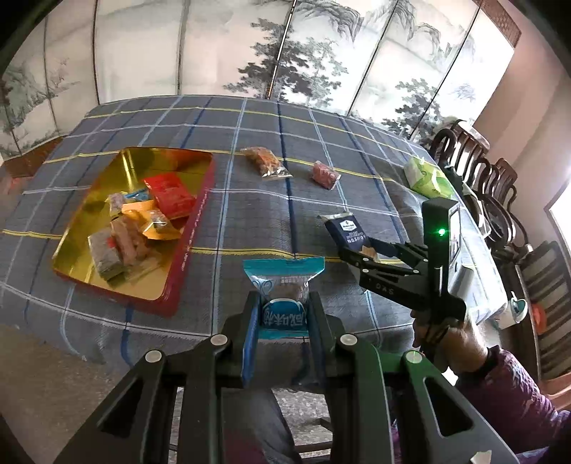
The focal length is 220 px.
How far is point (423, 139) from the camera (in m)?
1.223
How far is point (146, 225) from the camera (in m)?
0.217
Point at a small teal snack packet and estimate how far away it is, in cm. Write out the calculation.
Pixel: (282, 281)
Edges: (283, 259), (286, 336)
Apparent span = √((286 - 283)² + (336 - 259)²) = 77 px
Actual span ≈ 4.6 cm
Distance = focal length · actual span / apparent span = 220 · 4.6 / 77 = 13.1 cm
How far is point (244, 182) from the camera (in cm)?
35.5
